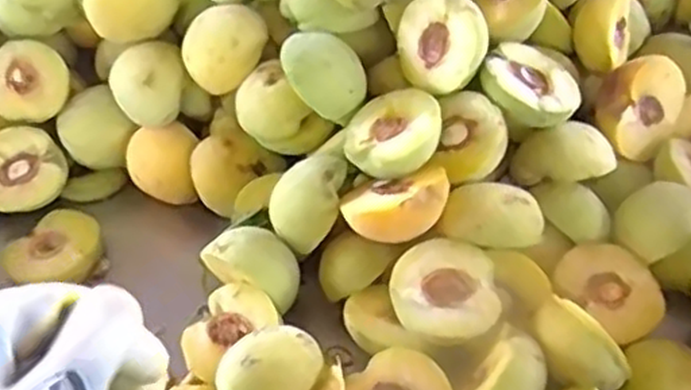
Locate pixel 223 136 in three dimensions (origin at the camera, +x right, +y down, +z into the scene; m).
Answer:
(-0.079, -0.038, 0.535)

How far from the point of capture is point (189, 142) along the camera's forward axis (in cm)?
54.6

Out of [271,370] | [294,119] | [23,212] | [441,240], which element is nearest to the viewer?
[271,370]

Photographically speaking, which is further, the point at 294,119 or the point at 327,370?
the point at 294,119

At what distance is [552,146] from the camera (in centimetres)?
47.7

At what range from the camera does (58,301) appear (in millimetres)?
336

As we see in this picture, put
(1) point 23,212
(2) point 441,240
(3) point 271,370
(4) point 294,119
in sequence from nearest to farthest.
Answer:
(3) point 271,370
(2) point 441,240
(4) point 294,119
(1) point 23,212

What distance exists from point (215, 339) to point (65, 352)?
14.7 cm

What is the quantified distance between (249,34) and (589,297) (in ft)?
0.852

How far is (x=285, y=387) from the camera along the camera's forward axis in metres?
0.403

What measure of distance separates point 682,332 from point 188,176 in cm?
32.6

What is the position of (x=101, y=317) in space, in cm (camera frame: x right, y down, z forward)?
(-9.8, 4.9, 33.0)

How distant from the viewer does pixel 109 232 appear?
1.923 feet

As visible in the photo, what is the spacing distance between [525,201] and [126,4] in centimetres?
28.5

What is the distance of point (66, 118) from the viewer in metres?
0.565

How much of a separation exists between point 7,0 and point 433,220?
331 mm

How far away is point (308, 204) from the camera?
46.0cm

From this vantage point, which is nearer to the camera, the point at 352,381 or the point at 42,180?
the point at 352,381

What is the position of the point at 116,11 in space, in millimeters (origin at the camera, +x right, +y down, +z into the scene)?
(-147, -118, 535)

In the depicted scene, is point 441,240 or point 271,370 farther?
point 441,240

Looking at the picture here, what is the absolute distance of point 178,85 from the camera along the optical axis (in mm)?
532

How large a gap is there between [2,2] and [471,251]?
1.189ft

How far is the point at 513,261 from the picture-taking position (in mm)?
439
